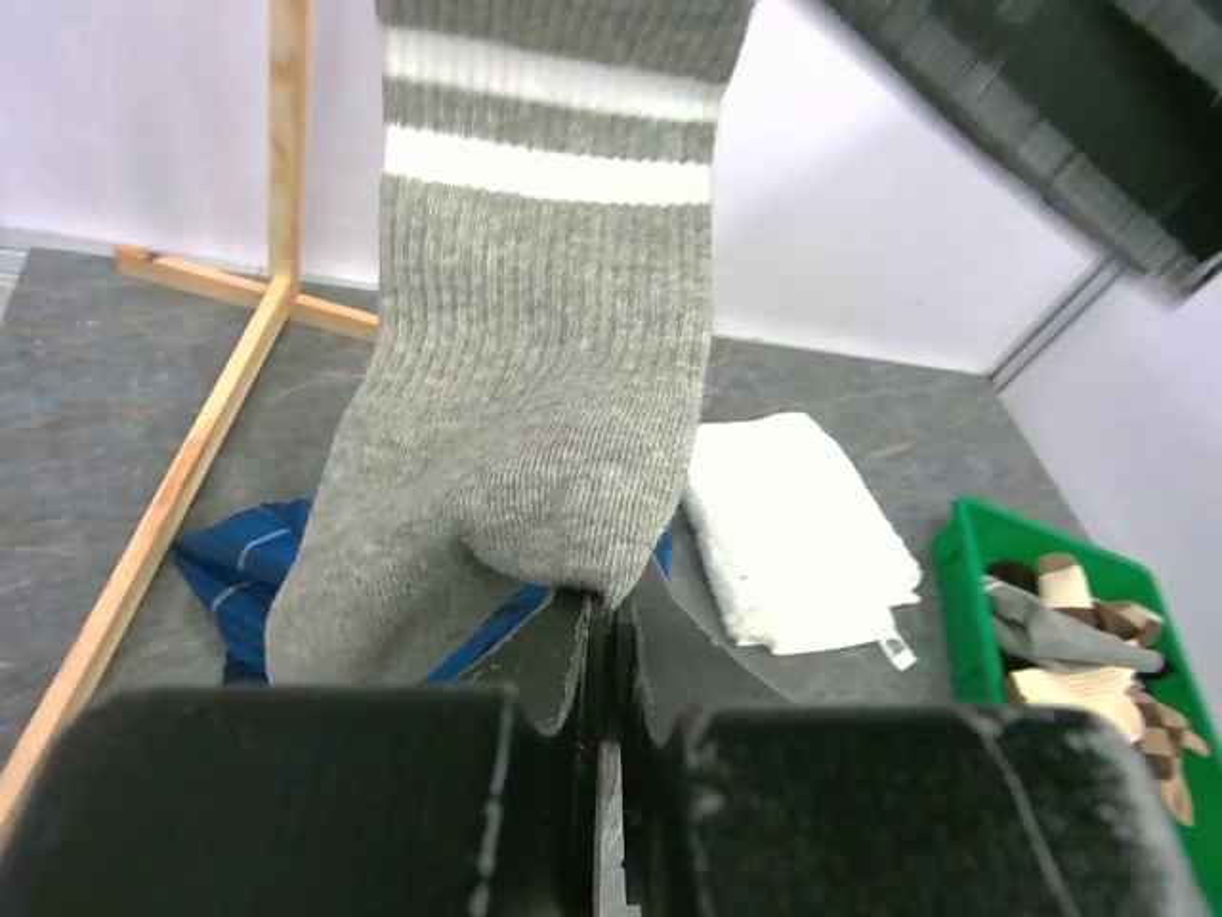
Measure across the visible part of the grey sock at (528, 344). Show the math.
Physical size ≈ 6.4 cm
Opposite edges: (381, 318), (700, 375)
Apparent size = √((700 - 381)² + (375 - 318)²) = 324 px
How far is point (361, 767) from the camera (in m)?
0.03
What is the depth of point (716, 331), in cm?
90.9
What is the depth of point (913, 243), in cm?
86.0
